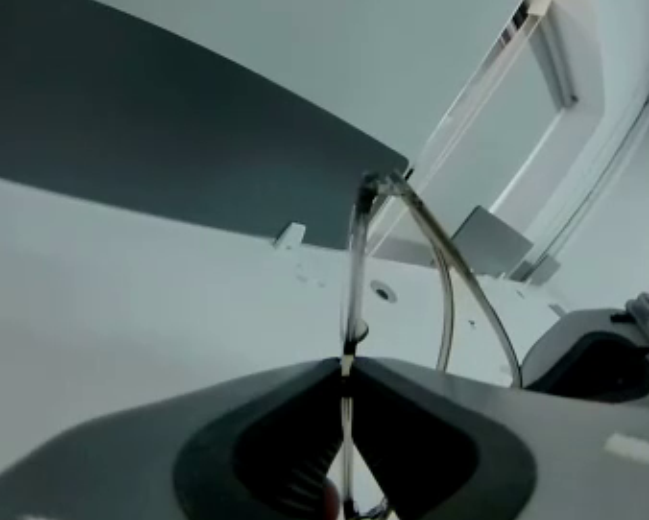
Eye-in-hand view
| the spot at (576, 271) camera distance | 182.1 cm |
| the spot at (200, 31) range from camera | 36.0 cm |
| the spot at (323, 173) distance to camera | 46.5 cm |
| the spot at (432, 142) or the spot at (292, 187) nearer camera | The spot at (292, 187) |
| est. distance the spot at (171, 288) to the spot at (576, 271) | 262.6 cm |
